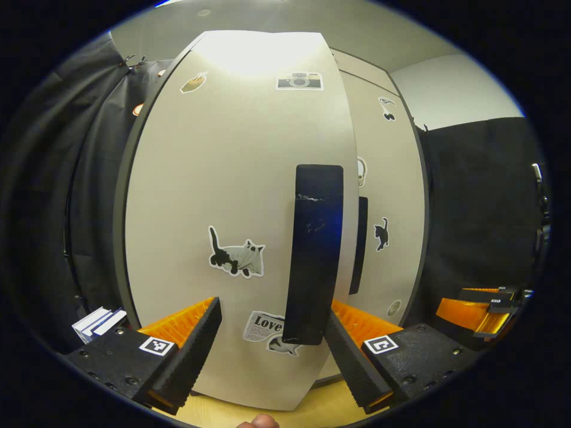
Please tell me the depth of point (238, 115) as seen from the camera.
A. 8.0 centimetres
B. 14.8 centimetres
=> B
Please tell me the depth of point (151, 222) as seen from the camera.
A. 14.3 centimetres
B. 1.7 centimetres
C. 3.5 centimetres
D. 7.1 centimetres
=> A
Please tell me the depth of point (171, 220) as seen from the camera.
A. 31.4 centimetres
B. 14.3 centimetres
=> B
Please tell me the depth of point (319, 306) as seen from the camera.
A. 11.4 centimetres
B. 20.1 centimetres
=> A
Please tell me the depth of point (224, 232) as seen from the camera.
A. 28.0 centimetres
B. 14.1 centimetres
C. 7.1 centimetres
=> B
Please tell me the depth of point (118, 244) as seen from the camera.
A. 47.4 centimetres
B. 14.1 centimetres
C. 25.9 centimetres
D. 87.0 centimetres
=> B
